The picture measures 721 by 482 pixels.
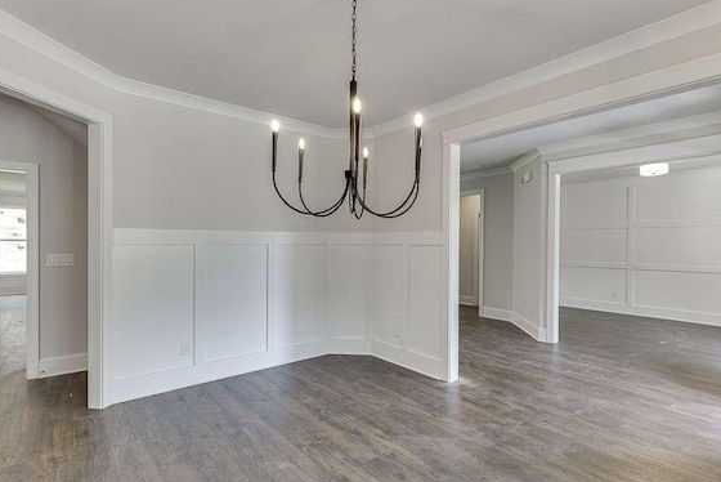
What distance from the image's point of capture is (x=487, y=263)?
6.76 metres

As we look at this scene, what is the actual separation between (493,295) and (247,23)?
5725 millimetres

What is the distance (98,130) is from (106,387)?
6.62ft

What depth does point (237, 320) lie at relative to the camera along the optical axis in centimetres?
373

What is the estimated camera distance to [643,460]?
2.29m

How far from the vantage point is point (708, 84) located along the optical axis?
2155mm

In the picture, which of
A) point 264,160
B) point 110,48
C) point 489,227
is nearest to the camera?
point 110,48

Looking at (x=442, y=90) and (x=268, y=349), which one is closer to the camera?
(x=442, y=90)

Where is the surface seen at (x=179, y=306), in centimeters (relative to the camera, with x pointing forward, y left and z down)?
(338, 162, 58)

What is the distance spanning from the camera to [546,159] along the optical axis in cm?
513

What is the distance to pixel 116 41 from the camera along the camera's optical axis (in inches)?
98.2

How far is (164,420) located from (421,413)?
1926 millimetres

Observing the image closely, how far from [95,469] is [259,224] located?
2.32 m

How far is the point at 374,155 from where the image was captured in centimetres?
437

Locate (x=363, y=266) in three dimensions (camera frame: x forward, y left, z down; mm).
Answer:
(4387, -38, 294)

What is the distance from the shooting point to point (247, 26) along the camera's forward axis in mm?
2284

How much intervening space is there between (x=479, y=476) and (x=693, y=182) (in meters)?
6.74

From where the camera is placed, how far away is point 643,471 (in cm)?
218

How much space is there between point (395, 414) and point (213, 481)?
4.48 ft

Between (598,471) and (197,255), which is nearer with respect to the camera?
(598,471)

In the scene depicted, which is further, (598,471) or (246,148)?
(246,148)

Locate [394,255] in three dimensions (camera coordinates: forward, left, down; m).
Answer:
(4.12, -0.37, 0.16)

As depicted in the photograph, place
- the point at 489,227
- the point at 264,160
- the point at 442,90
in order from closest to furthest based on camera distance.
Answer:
the point at 442,90, the point at 264,160, the point at 489,227
